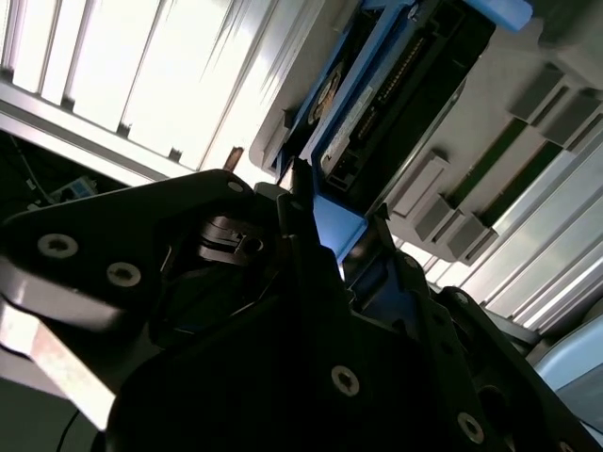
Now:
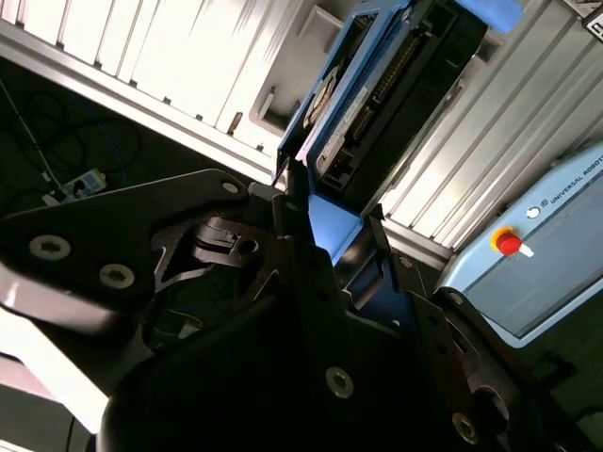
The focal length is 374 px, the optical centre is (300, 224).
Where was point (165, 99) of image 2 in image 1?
[121, 129]
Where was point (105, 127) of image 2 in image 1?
hidden
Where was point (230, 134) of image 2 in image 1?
hidden
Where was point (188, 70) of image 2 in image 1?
[155, 84]
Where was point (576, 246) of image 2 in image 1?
out of view
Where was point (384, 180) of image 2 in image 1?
moved
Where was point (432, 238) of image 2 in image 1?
[510, 317]
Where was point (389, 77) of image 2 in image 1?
moved
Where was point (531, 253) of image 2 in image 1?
out of view
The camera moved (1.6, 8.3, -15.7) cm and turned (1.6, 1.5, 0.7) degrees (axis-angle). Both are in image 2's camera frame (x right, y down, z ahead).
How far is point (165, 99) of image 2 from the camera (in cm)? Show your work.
In image 1: (121, 129)
Lens distortion: small
With the camera's turn undone = (121, 129) rotated by (-1.6, -1.5, -0.7) degrees = (109, 141)
Parallax in x = 109 − 165 = -56 px
Pixels from centre = 109 − 300 = -191 px
Depth = (focal length × move right − pixels from centre × move ahead) / parallax = (374 × 1.6 − (-191) × (-15.7)) / (-56) = (598.4 − 2998.7) / (-56) = -2400.3 / (-56) = 42.9 cm
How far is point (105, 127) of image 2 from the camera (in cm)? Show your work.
In image 1: hidden, so can't triangulate
Depth by eye ≈ 123.4 cm
